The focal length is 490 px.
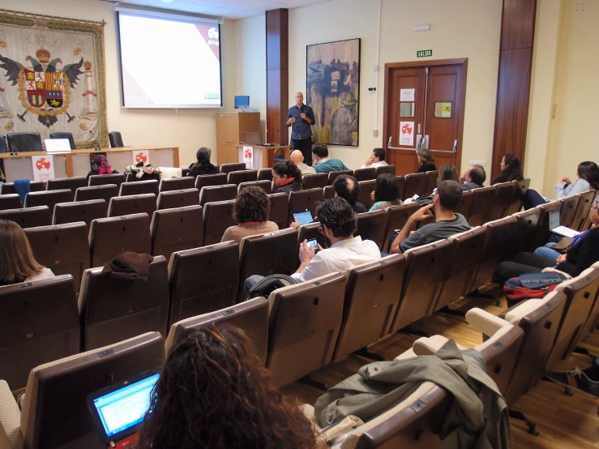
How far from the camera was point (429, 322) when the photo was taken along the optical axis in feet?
12.0

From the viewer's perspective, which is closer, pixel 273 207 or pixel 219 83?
pixel 273 207

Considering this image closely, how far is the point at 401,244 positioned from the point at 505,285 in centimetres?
76

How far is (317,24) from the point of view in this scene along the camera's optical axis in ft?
34.0

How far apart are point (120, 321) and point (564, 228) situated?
3.75 metres

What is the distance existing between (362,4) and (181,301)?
8.24 m

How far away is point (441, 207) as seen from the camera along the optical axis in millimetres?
3592

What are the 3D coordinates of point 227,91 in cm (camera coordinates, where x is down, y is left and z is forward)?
(-335, 182, 1244)

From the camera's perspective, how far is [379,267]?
2654 mm

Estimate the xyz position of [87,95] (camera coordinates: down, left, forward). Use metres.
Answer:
(-2.58, 4.23, 9.84)

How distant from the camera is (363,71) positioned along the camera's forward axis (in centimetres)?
962

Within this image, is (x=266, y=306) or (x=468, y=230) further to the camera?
(x=468, y=230)

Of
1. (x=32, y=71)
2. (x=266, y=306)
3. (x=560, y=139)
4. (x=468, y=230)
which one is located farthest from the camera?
(x=32, y=71)

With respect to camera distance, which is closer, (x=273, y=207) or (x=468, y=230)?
(x=468, y=230)

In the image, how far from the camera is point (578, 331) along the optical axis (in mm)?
2682

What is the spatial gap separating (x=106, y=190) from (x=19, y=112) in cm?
490

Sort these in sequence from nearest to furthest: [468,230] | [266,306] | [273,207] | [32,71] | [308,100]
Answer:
1. [266,306]
2. [468,230]
3. [273,207]
4. [32,71]
5. [308,100]

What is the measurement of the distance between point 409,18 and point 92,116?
6.44 m

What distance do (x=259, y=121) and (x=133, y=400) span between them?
10.8 metres

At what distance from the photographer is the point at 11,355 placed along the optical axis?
229 centimetres

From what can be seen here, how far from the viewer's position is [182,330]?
5.75 ft

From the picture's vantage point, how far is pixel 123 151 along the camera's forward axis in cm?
923

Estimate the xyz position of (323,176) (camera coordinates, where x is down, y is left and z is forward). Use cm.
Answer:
(-63, -31, 641)
